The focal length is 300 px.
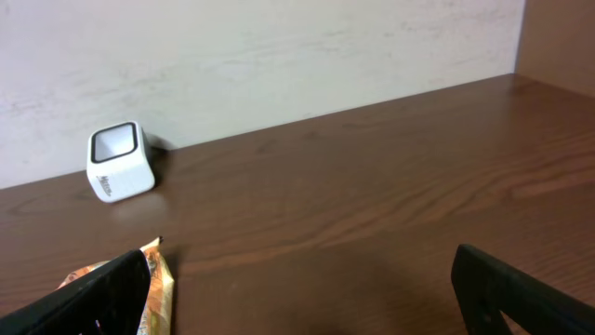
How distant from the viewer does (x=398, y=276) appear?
263 mm

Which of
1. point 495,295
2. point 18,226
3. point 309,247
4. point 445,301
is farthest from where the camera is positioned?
point 18,226

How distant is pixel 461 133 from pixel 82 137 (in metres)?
0.65

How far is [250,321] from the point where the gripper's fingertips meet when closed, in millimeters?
190

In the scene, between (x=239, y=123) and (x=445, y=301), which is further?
(x=239, y=123)

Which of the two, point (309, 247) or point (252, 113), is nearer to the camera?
point (309, 247)

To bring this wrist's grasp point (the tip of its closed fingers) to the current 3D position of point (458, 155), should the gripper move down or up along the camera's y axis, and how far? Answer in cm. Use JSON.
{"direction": "up", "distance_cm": 4.9}

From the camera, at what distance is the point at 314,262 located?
29.4cm

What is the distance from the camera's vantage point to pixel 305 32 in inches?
20.10

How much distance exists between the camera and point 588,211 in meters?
0.28

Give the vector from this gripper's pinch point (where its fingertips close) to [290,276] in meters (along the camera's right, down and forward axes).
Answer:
(-0.004, 0.070, 0.191)

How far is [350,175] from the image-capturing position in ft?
1.34

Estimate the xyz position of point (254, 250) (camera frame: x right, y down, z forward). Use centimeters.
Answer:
(-4.3, 9.0, 32.3)

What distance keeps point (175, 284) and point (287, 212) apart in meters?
0.14

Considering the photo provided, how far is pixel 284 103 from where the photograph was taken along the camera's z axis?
57.0 cm

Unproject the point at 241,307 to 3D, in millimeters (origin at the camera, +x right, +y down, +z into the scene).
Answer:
(-48, 126, 267)

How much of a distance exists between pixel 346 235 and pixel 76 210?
421 mm

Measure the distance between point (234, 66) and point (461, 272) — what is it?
1.658ft

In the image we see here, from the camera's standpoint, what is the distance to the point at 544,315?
0.06 metres

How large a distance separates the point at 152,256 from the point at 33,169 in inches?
18.32

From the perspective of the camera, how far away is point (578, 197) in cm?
29.9

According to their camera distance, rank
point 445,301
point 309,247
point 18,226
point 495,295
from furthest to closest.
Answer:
point 18,226, point 309,247, point 445,301, point 495,295

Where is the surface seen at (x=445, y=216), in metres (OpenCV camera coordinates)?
(0.157, 0.052, 0.312)

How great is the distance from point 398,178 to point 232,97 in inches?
13.00

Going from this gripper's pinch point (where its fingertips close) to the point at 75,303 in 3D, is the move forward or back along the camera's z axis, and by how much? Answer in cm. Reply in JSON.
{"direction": "back", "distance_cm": 2.9}

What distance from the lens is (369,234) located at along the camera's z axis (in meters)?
0.31

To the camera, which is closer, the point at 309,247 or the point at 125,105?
the point at 309,247
